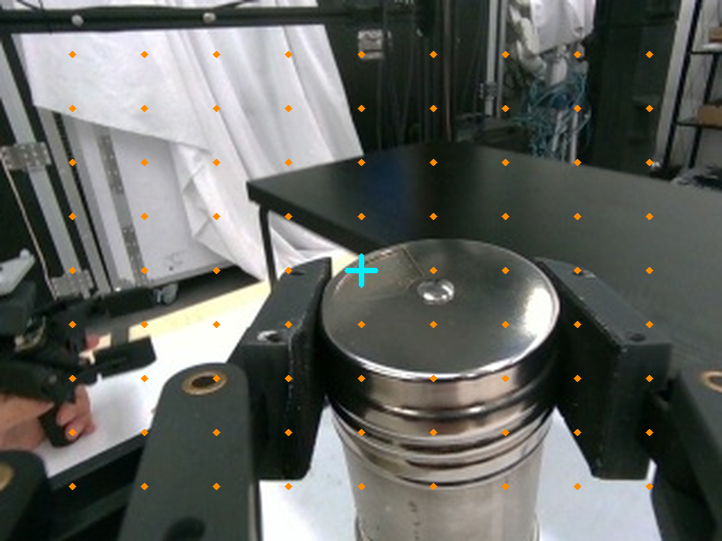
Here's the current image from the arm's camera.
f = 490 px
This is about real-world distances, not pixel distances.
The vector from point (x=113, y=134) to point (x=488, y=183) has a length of 5.4 ft.
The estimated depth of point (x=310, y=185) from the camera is 1.2 ft.
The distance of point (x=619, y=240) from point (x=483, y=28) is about 8.1 ft.
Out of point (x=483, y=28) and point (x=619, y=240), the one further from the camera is point (x=483, y=28).
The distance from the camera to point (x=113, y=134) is 5.5 ft.
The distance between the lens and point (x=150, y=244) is 6.1 ft.
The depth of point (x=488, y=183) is 1.1 ft.
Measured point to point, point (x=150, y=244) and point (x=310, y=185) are 5.5 ft apart.
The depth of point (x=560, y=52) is 7.3 ft.
